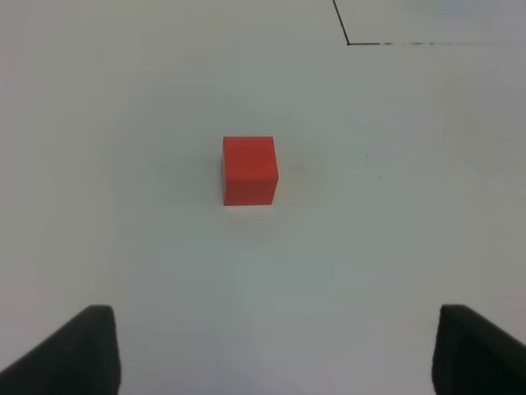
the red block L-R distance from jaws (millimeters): left by 16
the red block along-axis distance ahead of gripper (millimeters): 259
